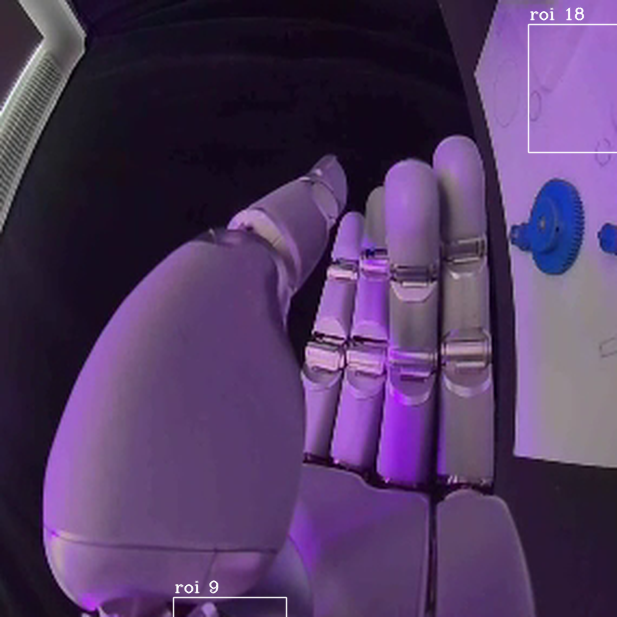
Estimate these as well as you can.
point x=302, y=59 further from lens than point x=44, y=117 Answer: No
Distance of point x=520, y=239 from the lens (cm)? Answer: Looks like 22.4 cm.
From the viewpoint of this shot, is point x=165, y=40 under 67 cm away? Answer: No
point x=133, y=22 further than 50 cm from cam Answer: Yes
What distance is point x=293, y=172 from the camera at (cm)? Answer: Roughly 64.6 cm.
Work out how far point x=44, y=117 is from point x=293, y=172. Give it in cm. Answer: Estimated: 149.9 cm.
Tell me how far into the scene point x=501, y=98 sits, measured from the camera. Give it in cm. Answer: 26.7 cm from the camera.
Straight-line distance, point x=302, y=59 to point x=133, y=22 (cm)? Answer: Around 106.9 cm, point to point.
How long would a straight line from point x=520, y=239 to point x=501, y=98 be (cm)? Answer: About 15.3 cm apart.
